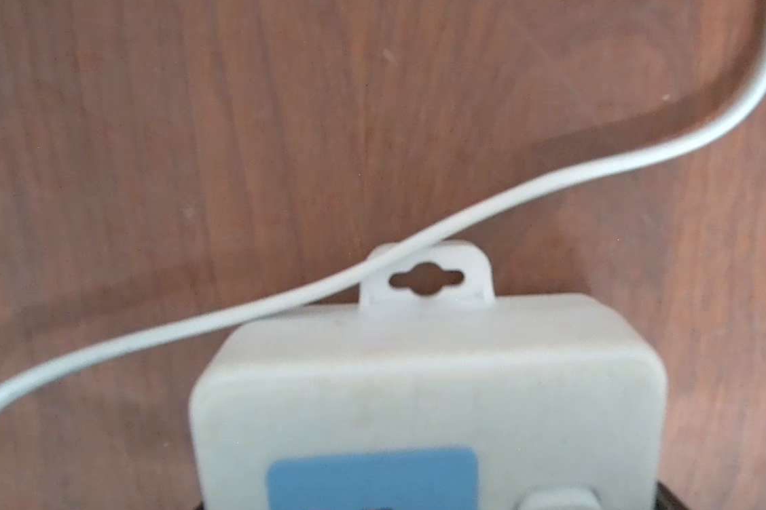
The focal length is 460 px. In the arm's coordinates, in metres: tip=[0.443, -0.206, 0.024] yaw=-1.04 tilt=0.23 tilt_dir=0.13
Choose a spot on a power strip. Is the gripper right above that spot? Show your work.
Power strip: pixel (425, 443)
Where the gripper would land: (444, 492)
Error right in the picture ≈ -0.005 m
Error up in the picture ≈ 0.029 m
Picture right, in the arm's axes = (cos(yaw), sin(yaw)) = (cos(-1.04), sin(-1.04)) = (0.506, -0.862)
Picture up, in the arm's axes = (-sin(yaw), cos(yaw)) = (0.862, 0.506)
Move = error right × picture right + error up × picture up = -0.005 × (0.506, -0.862) + 0.029 × (0.862, 0.506) = (0.022, 0.019) m
Target = tip + move = (0.443, -0.206) + (0.022, 0.019) = (0.465, -0.187) m
Distance to move = √(0.022² + 0.019²) = 0.029 m
Lined up (within 0.02 m)? 0.029 ≥ 0.02, so no
